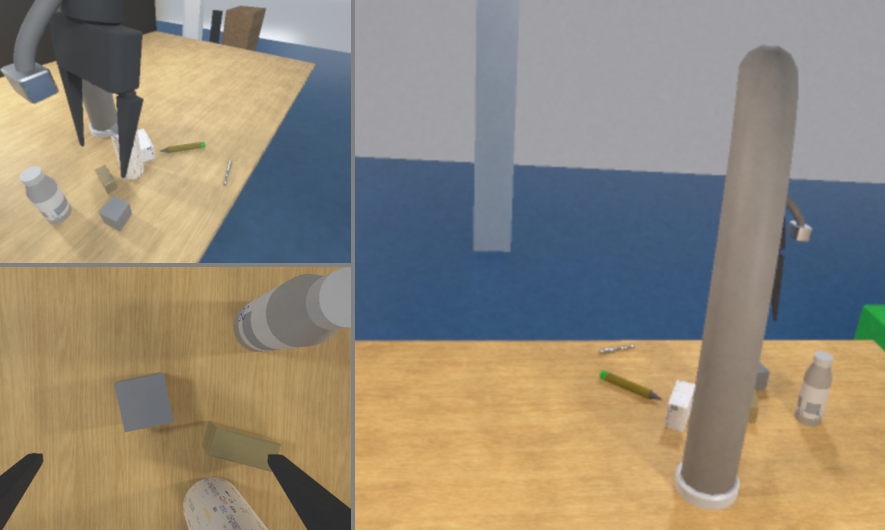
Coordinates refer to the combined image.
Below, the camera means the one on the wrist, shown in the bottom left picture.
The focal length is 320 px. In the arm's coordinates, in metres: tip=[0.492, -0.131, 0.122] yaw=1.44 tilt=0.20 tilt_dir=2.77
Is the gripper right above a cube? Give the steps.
Cube: at (143, 402)
Where the gripper would land: (147, 413)
Error right in the picture: about -0.003 m
Error up in the picture: about 0.009 m
Picture right, in the arm's axes = (cos(yaw), sin(yaw)) = (cos(1.44), sin(1.44)) = (0.130, 0.991)
Picture up, in the arm's axes = (-sin(yaw), cos(yaw)) = (-0.991, 0.130)
Move = error right * picture right + error up * picture up = -0.003 * (0.130, 0.991) + 0.009 * (-0.991, 0.130) = (-0.009, -0.002) m
New position = tip + move = (0.492, -0.131) + (-0.009, -0.002) = (0.483, -0.133) m
Length of the move = sqrt((-0.009)^2 + (-0.002)^2) = 0.009 m
Lined up (within 0.02 m)? 0.009 < 0.02, so yes
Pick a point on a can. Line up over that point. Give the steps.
Can: at (228, 528)
Where the gripper would land: (147, 413)
Error right in the picture: about 0.049 m
Error up in the picture: about -0.064 m
Picture right, in the arm's axes = (cos(yaw), sin(yaw)) = (cos(1.44), sin(1.44)) = (0.130, 0.991)
Picture up, in the arm's axes = (-sin(yaw), cos(yaw)) = (-0.991, 0.130)
Move = error right * picture right + error up * picture up = 0.049 * (0.130, 0.991) + (-0.064) * (-0.991, 0.130) = (0.070, 0.040) m
New position = tip + move = (0.492, -0.131) + (0.070, 0.040) = (0.562, -0.091) m
Length of the move = sqrt(0.070^2 + 0.040^2) = 0.081 m
Already lined up (within 0.02 m)? 0.081 >= 0.02, so no
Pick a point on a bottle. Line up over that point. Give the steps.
Bottle: at (306, 310)
Where the gripper would land: (147, 413)
Error right in the picture: about 0.085 m
Error up in the picture: about 0.068 m
Picture right, in the arm's axes = (cos(yaw), sin(yaw)) = (cos(1.44), sin(1.44)) = (0.130, 0.991)
Picture up, in the arm's axes = (-sin(yaw), cos(yaw)) = (-0.991, 0.130)
Move = error right * picture right + error up * picture up = 0.085 * (0.130, 0.991) + 0.068 * (-0.991, 0.130) = (-0.056, 0.093) m
New position = tip + move = (0.492, -0.131) + (-0.056, 0.093) = (0.436, -0.038) m
Length of the move = sqrt((-0.056)^2 + 0.093^2) = 0.109 m
Already lined up (within 0.02 m)? 0.109 >= 0.02, so no
